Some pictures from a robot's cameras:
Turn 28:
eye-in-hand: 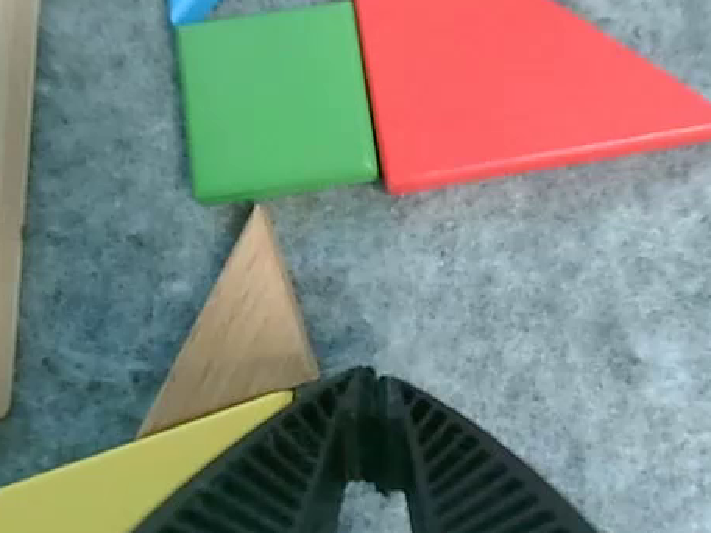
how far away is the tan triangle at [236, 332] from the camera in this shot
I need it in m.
0.132
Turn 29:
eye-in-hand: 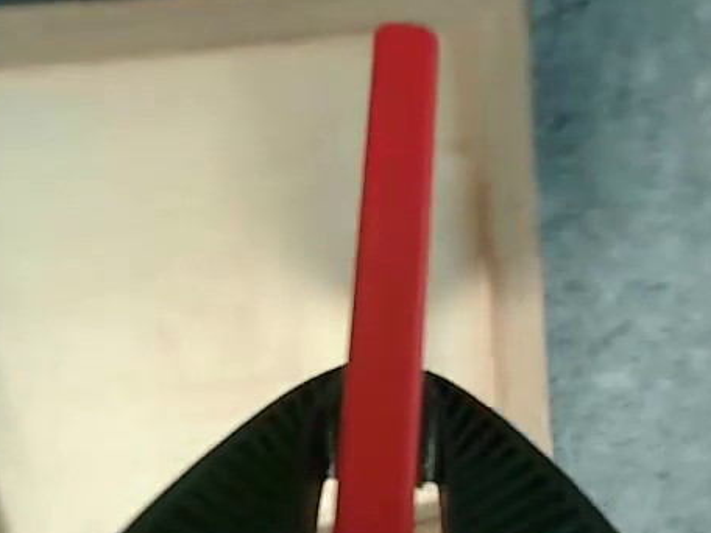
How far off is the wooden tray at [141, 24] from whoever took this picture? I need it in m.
0.120
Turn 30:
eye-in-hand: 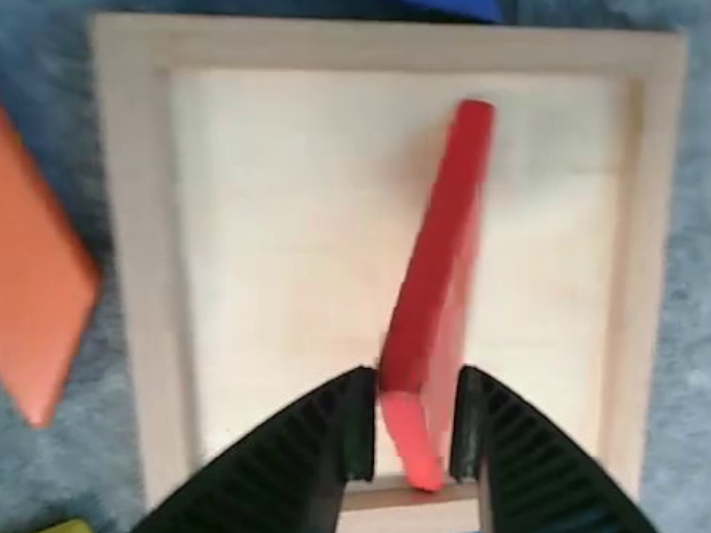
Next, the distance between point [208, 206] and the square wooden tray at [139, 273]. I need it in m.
0.019
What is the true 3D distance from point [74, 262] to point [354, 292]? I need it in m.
0.058
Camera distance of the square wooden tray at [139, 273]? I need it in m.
0.150
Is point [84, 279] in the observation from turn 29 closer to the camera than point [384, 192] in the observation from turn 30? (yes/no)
Yes.
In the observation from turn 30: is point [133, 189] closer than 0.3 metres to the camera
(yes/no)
Yes.
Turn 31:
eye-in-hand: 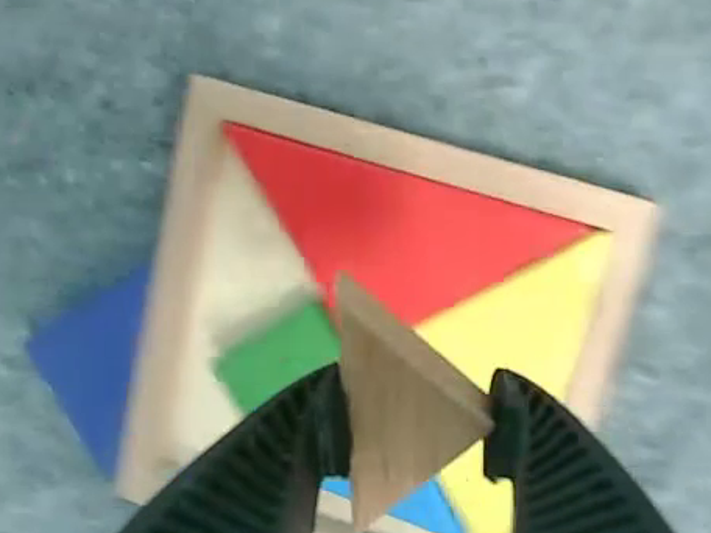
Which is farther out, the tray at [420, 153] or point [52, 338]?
point [52, 338]
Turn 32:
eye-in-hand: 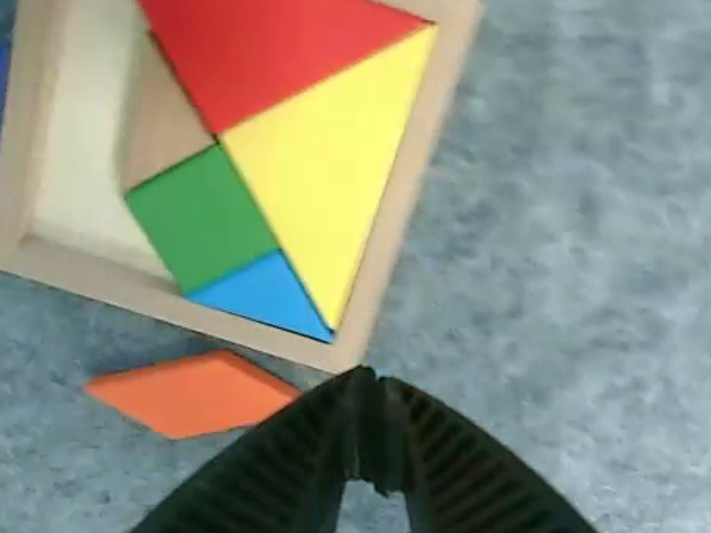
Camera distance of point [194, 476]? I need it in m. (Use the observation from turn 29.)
0.095
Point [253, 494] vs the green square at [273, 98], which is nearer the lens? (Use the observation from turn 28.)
point [253, 494]
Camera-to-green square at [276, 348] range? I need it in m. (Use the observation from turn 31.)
0.195
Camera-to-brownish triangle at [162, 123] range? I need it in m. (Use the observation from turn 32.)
0.210
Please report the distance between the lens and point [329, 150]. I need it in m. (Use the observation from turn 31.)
0.182
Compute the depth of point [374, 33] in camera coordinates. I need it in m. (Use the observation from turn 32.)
0.190
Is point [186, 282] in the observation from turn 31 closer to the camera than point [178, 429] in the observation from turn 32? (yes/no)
Yes.
